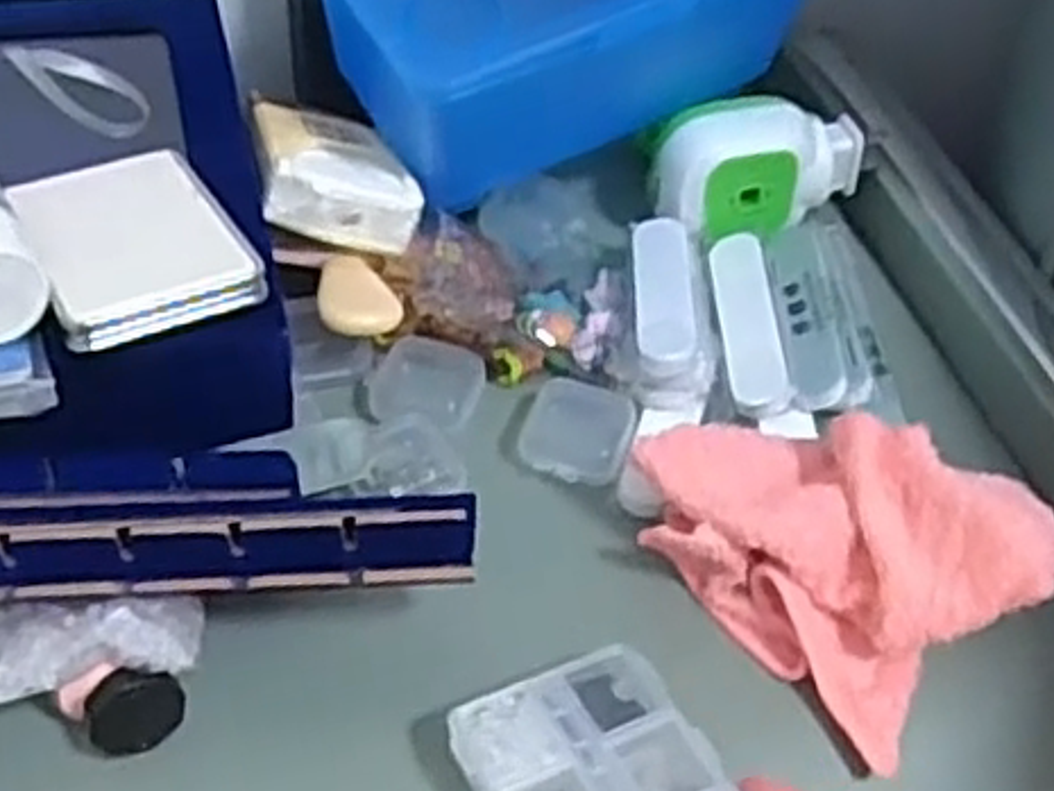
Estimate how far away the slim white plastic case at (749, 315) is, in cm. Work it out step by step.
Opposite edges: (728, 235), (767, 417)
True size ≈ 6.6 cm
Apparent size = √((767 - 728)² + (417 - 235)²) = 186 px
Focal length ≈ 1370 px
Depth = focal length × true size / apparent size = 1370 × 6.6 / 186 = 48.6 cm
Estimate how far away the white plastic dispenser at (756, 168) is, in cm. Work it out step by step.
Opposite edges: (650, 176), (862, 158)
True size ≈ 8.0 cm
Apparent size = √((862 - 650)² + (176 - 158)²) = 213 px
Depth = focal length × true size / apparent size = 1370 × 8.0 / 213 = 51.5 cm
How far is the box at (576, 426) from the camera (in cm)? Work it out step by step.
Opposite edges: (523, 416), (629, 451)
True size ≈ 3.7 cm
Apparent size = √((629 - 523)² + (451 - 416)²) = 112 px
Depth = focal length × true size / apparent size = 1370 × 3.7 / 112 = 45.3 cm
